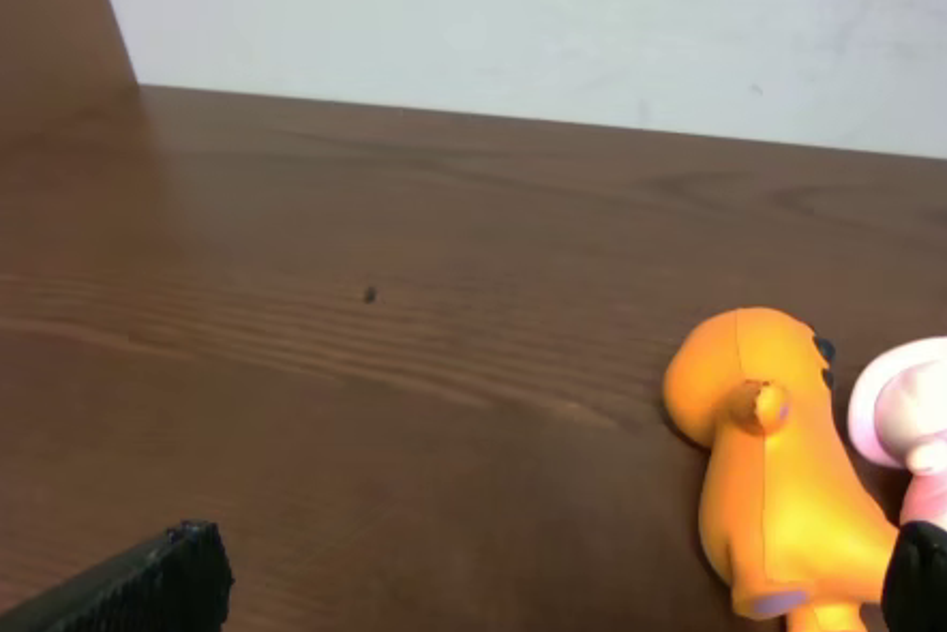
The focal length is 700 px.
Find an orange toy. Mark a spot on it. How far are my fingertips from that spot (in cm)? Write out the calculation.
Where the fingertips would meet: pixel (539, 560), depth ~ 9.5 cm
Orange toy: pixel (800, 536), depth ~ 22.3 cm
Ahead = object depth - fingertip depth = 22.3 - 9.5 = 12.8 cm
Right of the fingertips ~ 8.3 cm
Down from the fingertips ~ 3.8 cm
Total distance = sqrt(ahead**2 + right**2 + down**2) = sqrt(12.8**2 + 8.3**2 + 3.8**2) = 15.7 cm
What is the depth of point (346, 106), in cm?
64.0
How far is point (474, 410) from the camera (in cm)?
33.3
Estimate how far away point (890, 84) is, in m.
0.539
